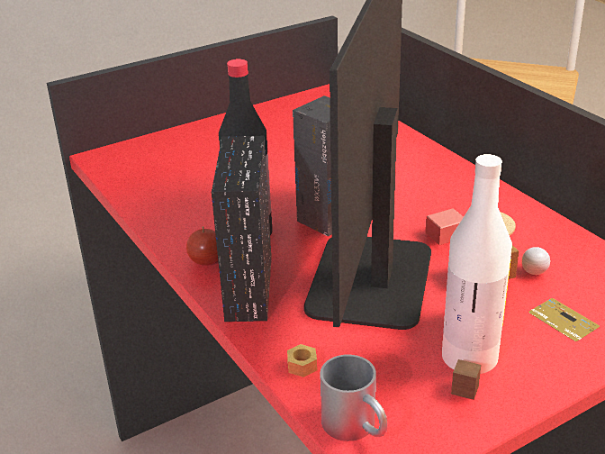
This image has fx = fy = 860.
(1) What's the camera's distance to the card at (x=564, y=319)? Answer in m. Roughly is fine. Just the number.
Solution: 1.2
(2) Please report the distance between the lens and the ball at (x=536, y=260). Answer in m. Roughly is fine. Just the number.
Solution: 1.3
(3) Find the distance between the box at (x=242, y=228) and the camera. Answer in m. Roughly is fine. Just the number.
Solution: 1.2
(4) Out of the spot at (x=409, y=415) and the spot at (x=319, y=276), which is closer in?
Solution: spot at (x=409, y=415)
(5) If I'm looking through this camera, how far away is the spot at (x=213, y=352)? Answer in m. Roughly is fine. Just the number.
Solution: 2.2
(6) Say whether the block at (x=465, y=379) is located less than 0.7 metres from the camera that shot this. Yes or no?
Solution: no
